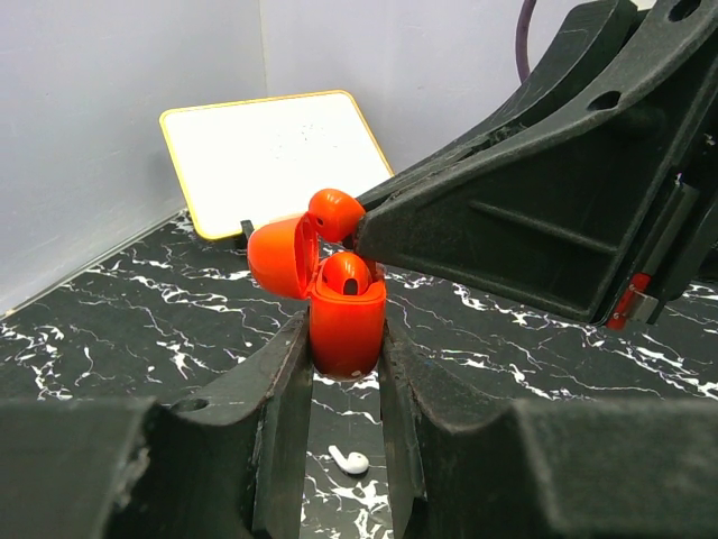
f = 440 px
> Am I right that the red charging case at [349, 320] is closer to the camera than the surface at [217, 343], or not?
Yes.
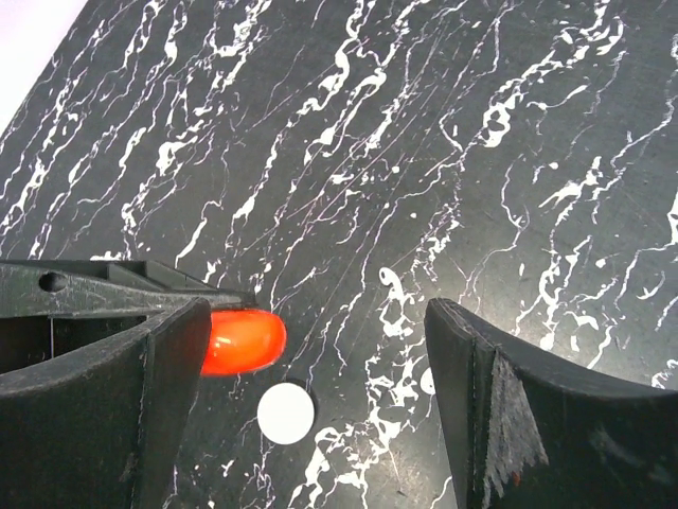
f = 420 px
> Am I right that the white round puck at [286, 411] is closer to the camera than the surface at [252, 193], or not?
Yes.
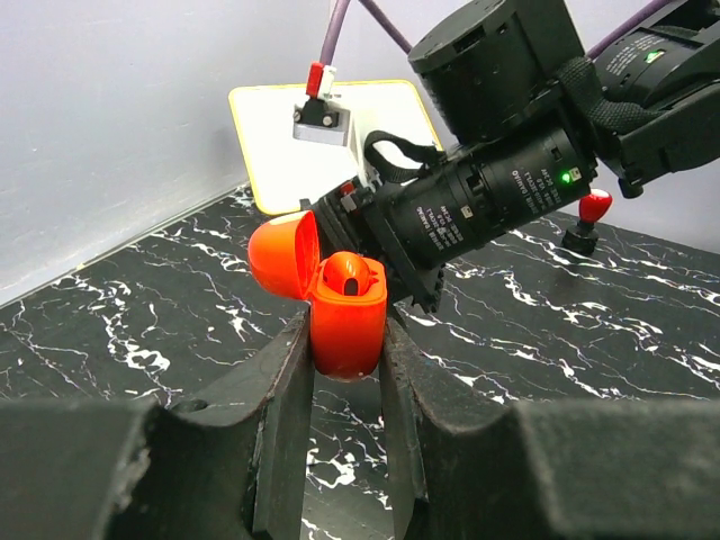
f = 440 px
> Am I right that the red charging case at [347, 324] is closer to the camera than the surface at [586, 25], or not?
Yes.
